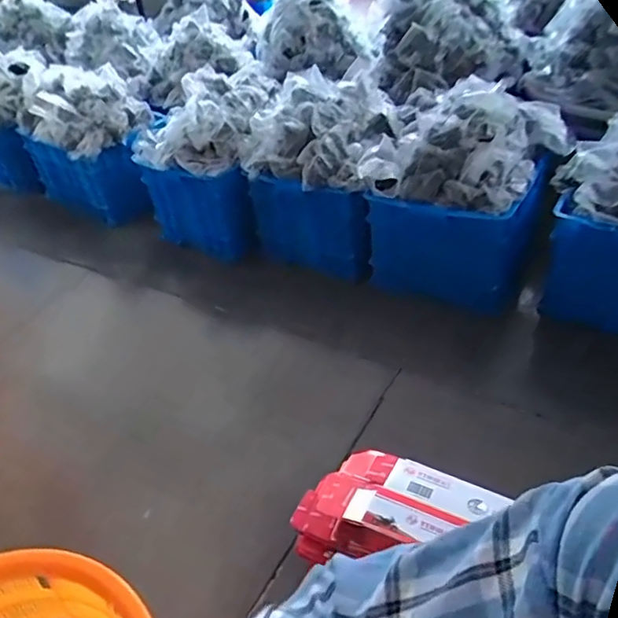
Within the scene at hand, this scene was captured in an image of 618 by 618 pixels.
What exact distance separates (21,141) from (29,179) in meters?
0.146

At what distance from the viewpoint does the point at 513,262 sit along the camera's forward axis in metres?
1.332

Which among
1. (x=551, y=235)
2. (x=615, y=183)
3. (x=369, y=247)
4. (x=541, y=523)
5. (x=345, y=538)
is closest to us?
(x=541, y=523)

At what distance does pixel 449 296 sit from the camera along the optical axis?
143.3 centimetres

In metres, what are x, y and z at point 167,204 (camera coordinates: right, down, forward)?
(-0.438, -0.322, 1.720)

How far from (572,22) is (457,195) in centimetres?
65.2

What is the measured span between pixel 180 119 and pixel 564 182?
1044mm

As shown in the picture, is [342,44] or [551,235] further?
[342,44]

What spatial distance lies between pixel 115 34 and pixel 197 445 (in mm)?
1975

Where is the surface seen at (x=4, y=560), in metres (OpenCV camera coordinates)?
(-0.407, 0.336, 0.743)

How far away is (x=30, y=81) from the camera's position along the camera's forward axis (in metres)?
1.951

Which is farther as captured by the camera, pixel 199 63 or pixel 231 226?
pixel 199 63

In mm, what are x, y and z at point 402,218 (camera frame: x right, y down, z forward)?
(225, -217, 1330)

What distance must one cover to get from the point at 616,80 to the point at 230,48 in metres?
1.355

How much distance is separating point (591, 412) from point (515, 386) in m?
0.210

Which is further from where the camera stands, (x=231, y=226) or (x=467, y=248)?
(x=231, y=226)

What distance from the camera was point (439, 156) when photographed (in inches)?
51.97

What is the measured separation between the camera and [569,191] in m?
1.211

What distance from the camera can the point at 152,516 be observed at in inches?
41.77

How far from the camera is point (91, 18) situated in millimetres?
2322

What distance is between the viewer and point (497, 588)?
0.283 m

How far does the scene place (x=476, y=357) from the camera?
1512mm

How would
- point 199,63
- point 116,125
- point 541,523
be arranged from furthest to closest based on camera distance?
point 199,63 → point 116,125 → point 541,523
